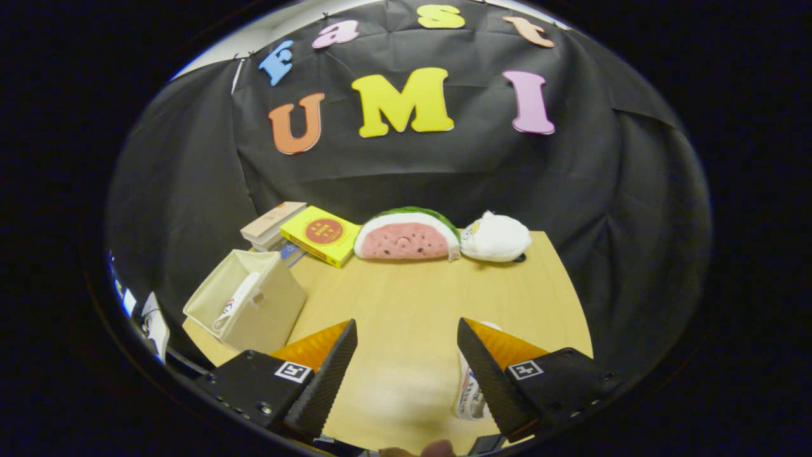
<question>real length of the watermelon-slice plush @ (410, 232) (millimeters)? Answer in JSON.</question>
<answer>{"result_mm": 273}</answer>
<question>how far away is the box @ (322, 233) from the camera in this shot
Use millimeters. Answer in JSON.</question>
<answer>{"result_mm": 609}</answer>
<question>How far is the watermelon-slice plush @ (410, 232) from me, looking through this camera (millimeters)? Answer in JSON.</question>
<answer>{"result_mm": 532}</answer>
